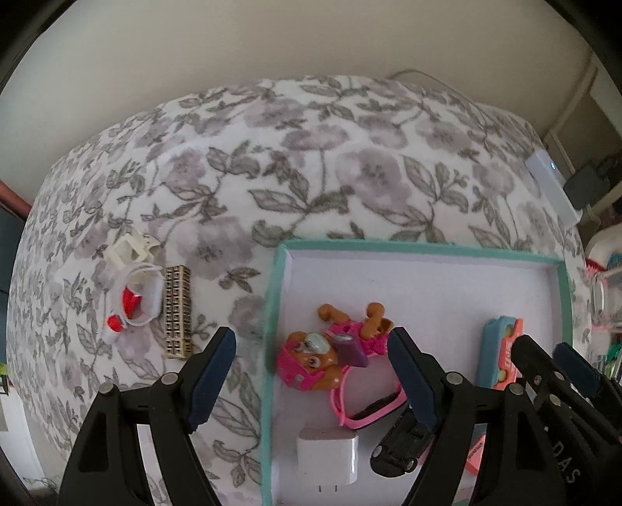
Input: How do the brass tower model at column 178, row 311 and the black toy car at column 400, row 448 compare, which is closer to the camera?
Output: The black toy car.
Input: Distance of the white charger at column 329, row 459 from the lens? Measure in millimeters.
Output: 121 millimeters.
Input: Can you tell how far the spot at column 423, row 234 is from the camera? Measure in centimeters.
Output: 19.4 centimeters.
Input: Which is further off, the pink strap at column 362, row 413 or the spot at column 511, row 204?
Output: The spot at column 511, row 204.
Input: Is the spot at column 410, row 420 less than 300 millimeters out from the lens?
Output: Yes.
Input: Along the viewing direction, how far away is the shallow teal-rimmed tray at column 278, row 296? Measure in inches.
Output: 6.5 inches.
